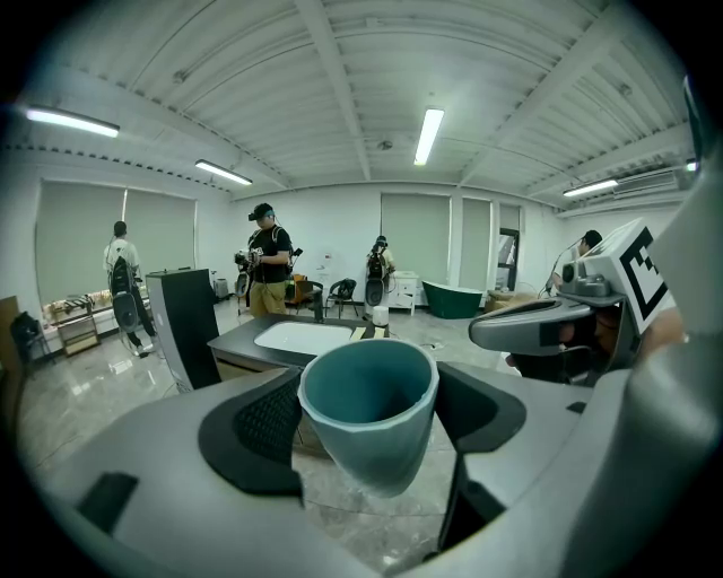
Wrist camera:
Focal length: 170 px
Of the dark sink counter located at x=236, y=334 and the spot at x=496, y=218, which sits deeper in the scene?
the spot at x=496, y=218
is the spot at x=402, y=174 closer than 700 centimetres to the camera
yep
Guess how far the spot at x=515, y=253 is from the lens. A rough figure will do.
338 centimetres
